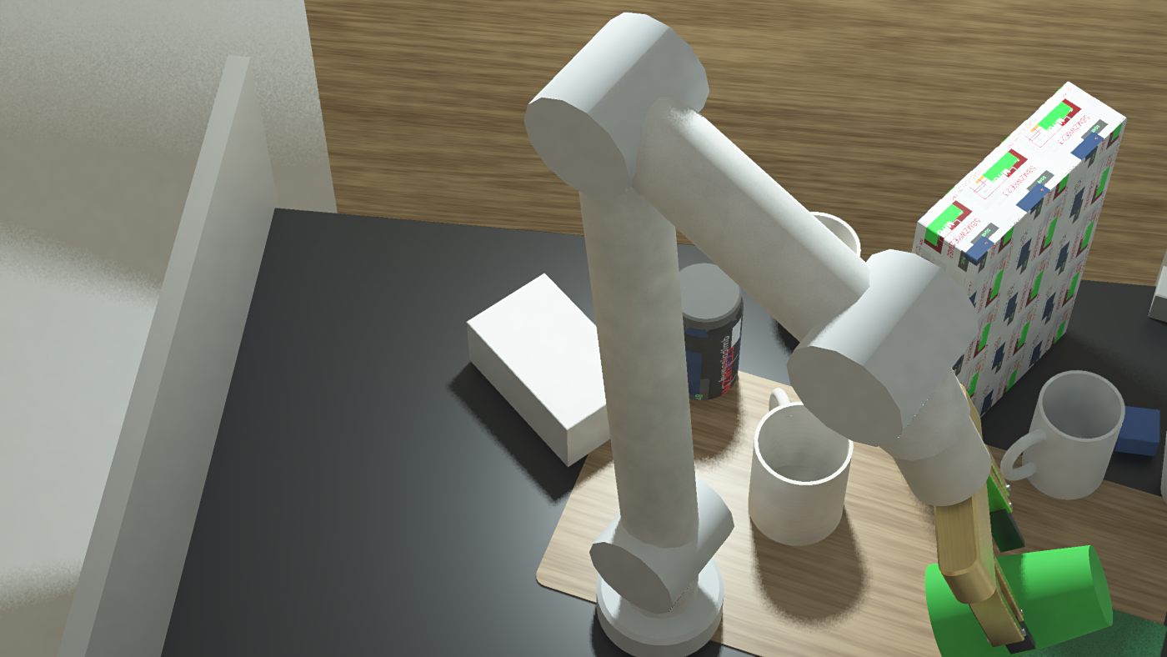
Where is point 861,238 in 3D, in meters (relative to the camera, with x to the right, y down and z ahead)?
(0.302, -0.098, 2.425)

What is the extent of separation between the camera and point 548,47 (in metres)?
2.24

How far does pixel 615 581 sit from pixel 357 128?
0.80 metres

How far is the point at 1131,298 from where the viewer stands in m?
2.02

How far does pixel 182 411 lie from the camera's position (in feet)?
5.95

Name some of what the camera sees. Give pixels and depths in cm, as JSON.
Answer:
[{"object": "block", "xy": [1139, 432], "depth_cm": 190.8}, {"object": "mug", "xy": [1060, 453], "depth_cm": 184.2}]

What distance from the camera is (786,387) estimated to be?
1962 millimetres

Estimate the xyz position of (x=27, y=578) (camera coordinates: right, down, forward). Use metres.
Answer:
(-0.635, 0.285, 2.554)

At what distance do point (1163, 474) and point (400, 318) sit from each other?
26.68 inches

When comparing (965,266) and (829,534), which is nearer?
(965,266)

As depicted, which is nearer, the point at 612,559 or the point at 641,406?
the point at 641,406

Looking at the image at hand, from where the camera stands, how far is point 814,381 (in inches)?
51.12

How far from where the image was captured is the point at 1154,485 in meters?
1.90

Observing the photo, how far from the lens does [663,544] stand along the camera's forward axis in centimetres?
169.9

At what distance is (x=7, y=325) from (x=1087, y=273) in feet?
4.27

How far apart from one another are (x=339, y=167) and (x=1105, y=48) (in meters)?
0.82

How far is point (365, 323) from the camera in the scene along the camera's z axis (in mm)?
2009

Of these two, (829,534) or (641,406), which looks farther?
(829,534)
